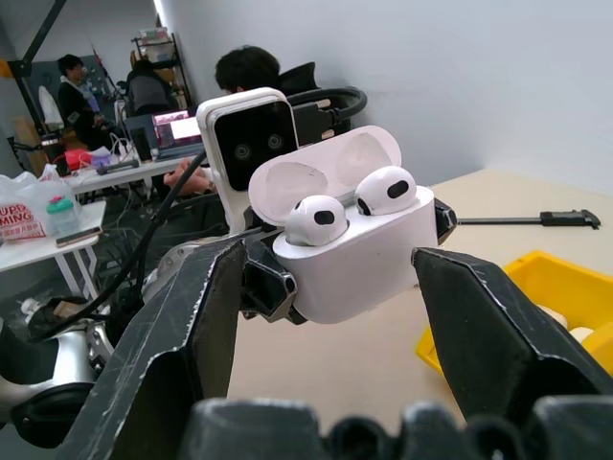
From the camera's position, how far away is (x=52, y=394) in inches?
11.24

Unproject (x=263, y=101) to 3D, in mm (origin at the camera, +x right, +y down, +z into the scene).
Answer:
(-19, -63, 189)

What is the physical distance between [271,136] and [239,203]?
1.54 inches

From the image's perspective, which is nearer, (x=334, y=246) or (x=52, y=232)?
(x=334, y=246)

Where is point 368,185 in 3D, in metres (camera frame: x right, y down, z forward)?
(0.021, -0.013, 0.121)

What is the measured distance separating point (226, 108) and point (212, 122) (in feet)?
0.034

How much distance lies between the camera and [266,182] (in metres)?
0.149

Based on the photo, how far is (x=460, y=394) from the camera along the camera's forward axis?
0.077m

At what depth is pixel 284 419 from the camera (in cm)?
5.0

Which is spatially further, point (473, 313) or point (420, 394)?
point (420, 394)

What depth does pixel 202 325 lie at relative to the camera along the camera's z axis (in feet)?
0.206

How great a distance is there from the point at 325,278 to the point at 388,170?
0.129 ft

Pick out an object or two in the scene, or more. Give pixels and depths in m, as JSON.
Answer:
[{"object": "white case", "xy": [351, 256], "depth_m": 0.116}, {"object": "earbuds", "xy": [317, 218], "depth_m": 0.116}]

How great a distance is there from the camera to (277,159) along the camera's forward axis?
0.152m

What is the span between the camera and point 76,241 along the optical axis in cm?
124.8

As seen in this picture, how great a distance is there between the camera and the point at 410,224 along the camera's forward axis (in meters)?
0.118

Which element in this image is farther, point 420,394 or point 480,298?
point 420,394

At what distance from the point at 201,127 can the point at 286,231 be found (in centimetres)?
8.9
